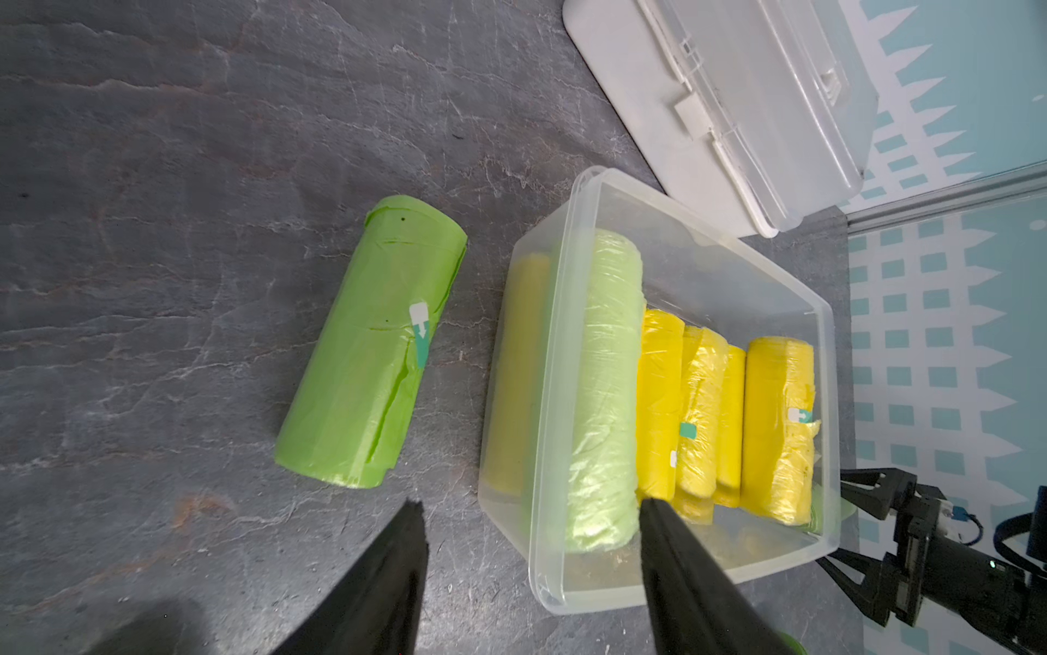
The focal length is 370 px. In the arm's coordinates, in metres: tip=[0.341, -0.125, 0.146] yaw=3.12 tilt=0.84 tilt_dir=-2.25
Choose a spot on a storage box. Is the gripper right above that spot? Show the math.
Storage box: at (710, 280)
Going straight down, the gripper lands at: (394, 449)
Gap right in the picture ≈ 0.230 m
Gap up in the picture ≈ 0.111 m
Picture right, in the arm's axes = (cos(yaw), sin(yaw)) = (cos(3.12), sin(3.12)) = (-1.000, 0.022)
Picture up, in the arm's axes = (-sin(yaw), cos(yaw)) = (-0.022, -1.000)
Move = gap right * picture right + gap up * picture up = 0.230 * (-1.000, 0.022) + 0.111 * (-0.022, -1.000) = (-0.232, -0.106) m
Target = tip + move = (0.341, -0.125) + (-0.232, -0.106) = (0.109, -0.231) m
Length of the move = sqrt((-0.232)^2 + (-0.106)^2) = 0.255 m
Lined up (within 0.02 m)? 0.255 >= 0.02, so no
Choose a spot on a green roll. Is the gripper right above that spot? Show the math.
Green roll: at (347, 421)
Going straight down, the gripper lands at: (394, 449)
Gap right in the picture ≈ -0.032 m
Gap up in the picture ≈ 0.020 m
Picture right, in the arm's axes = (cos(yaw), sin(yaw)) = (cos(3.12), sin(3.12)) = (-1.000, 0.022)
Picture up, in the arm's axes = (-sin(yaw), cos(yaw)) = (-0.022, -1.000)
Move = gap right * picture right + gap up * picture up = -0.032 * (-1.000, 0.022) + 0.020 * (-0.022, -1.000) = (0.032, -0.021) m
Target = tip + move = (0.341, -0.125) + (0.032, -0.021) = (0.373, -0.146) m
Length of the move = sqrt(0.032^2 + (-0.021)^2) = 0.038 m
Lined up (within 0.02 m)? 0.038 >= 0.02, so no
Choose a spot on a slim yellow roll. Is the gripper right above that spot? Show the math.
Slim yellow roll: at (780, 428)
Going straight down, the gripper lands at: (394, 449)
Gap right in the picture ≈ 0.282 m
Gap up in the picture ≈ -0.001 m
Picture right, in the arm's axes = (cos(yaw), sin(yaw)) = (cos(3.12), sin(3.12)) = (-1.000, 0.022)
Picture up, in the arm's axes = (-sin(yaw), cos(yaw)) = (-0.022, -1.000)
Move = gap right * picture right + gap up * picture up = 0.282 * (-1.000, 0.022) + (-0.001) * (-0.022, -1.000) = (-0.282, 0.007) m
Target = tip + move = (0.341, -0.125) + (-0.282, 0.007) = (0.059, -0.118) m
Length of the move = sqrt((-0.282)^2 + 0.007^2) = 0.282 m
Lined up (within 0.02 m)? 0.282 >= 0.02, so no
